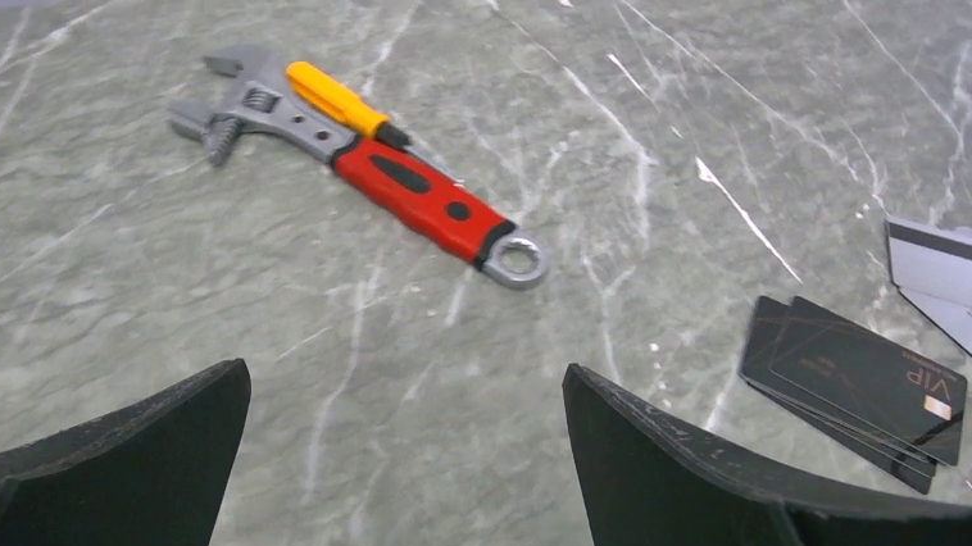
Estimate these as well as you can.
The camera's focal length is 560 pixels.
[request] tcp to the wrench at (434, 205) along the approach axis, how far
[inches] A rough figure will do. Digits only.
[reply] 6
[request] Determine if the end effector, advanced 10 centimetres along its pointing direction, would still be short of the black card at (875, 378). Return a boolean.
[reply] false
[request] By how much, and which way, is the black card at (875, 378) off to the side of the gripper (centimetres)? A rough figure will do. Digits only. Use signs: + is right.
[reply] 22
